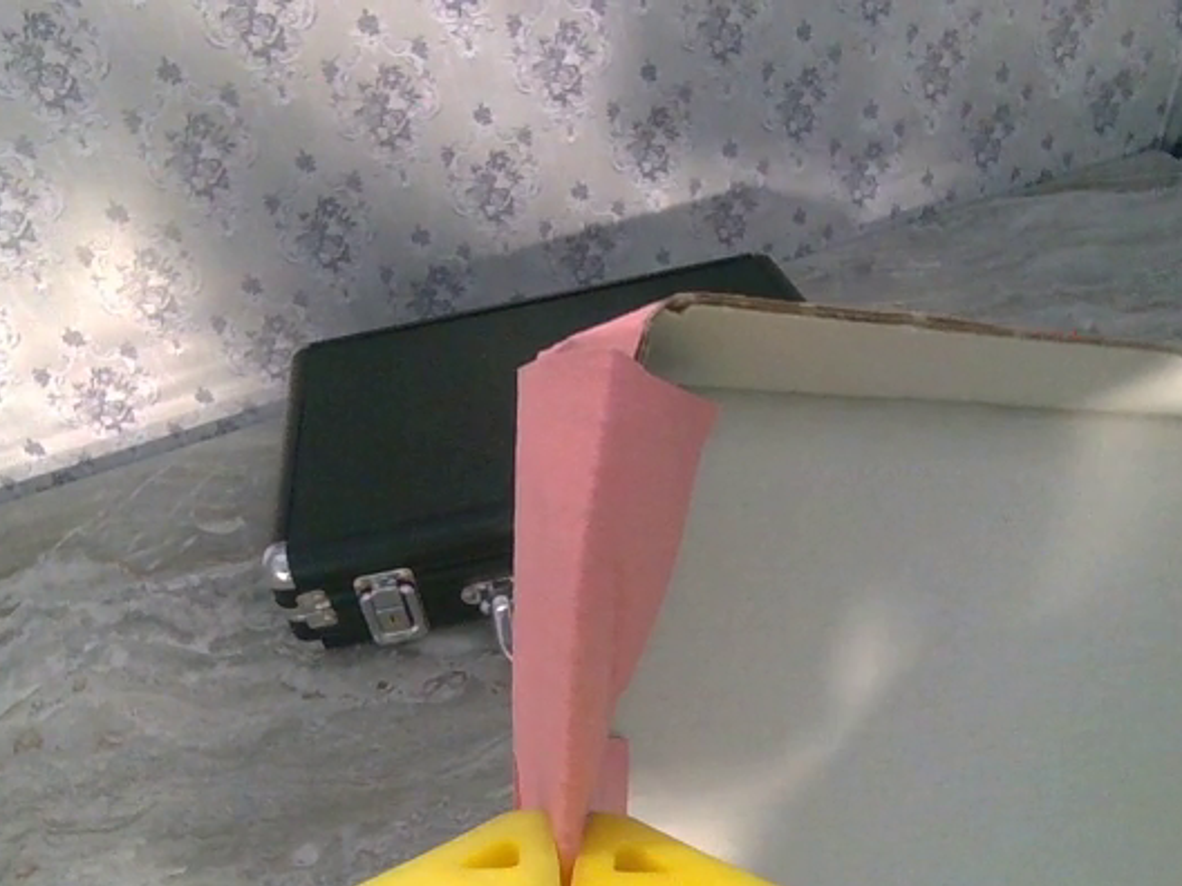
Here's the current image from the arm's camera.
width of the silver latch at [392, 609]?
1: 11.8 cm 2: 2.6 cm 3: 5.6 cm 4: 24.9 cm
2
